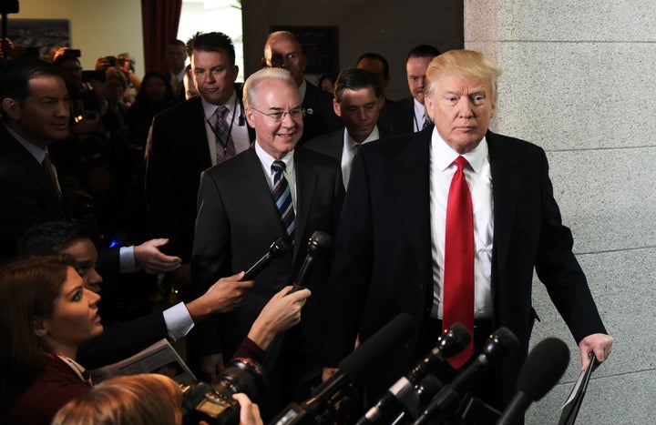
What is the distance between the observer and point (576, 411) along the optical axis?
186 centimetres

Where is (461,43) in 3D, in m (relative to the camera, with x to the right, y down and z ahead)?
(1.16, -1.47, 7.60)

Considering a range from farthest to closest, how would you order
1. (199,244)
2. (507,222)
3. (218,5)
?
(218,5)
(199,244)
(507,222)

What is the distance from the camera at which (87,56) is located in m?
12.7

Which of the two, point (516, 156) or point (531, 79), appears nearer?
point (516, 156)

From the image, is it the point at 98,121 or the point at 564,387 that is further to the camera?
the point at 98,121

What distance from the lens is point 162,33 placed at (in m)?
13.4

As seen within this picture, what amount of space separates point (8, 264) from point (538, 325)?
6.75 ft

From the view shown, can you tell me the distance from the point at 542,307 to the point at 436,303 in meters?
1.05

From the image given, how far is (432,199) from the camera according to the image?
248 centimetres

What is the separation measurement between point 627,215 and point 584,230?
0.67 ft

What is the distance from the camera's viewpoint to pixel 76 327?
202cm

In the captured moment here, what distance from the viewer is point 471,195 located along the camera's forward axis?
7.98ft

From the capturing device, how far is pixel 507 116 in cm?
324

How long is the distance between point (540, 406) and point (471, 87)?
1.59m

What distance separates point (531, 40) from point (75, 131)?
140 inches

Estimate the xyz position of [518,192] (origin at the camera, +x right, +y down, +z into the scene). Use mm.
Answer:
(530, -56, 2432)

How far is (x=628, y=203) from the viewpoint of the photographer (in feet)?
11.3

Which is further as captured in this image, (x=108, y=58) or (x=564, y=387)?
(x=108, y=58)

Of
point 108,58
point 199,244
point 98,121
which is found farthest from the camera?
point 108,58

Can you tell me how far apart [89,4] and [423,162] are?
11.3 m

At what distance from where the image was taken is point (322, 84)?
6.88 meters

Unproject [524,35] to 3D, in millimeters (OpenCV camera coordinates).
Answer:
(723, -650, 3225)
